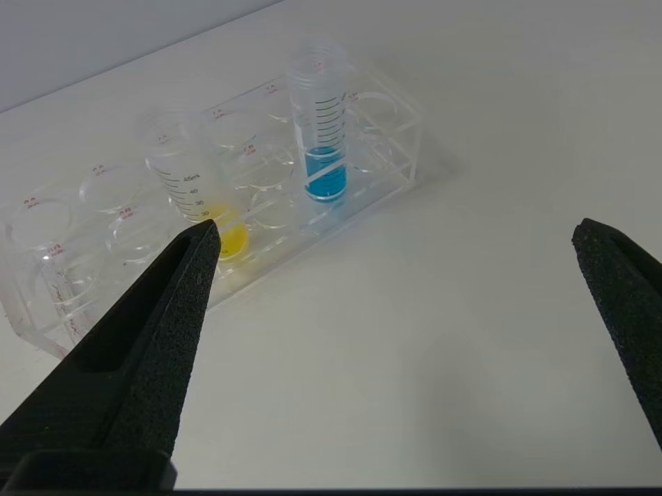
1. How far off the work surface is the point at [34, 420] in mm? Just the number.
198
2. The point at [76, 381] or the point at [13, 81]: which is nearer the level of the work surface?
point at [13, 81]
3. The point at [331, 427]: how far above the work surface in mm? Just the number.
0
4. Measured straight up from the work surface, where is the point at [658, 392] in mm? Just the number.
182
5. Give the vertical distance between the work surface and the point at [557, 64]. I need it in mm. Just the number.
0
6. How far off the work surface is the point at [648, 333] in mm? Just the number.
184
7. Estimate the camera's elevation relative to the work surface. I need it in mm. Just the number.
267
